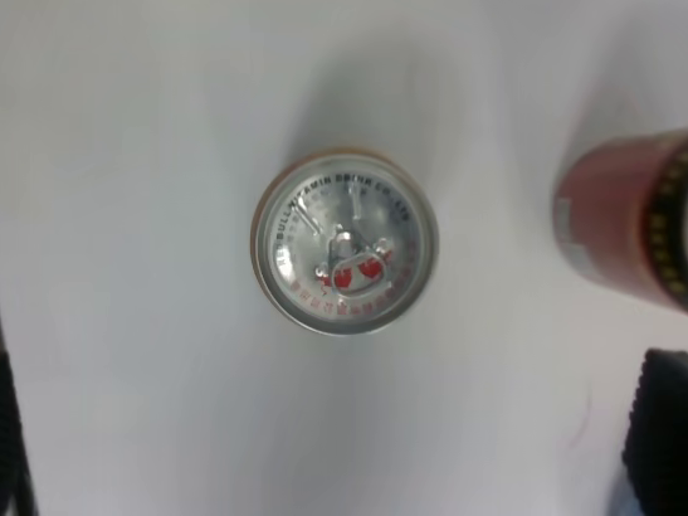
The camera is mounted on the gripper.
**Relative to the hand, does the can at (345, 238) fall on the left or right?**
Right.

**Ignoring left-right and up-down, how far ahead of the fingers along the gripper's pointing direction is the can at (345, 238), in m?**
Roughly 0.121 meters.

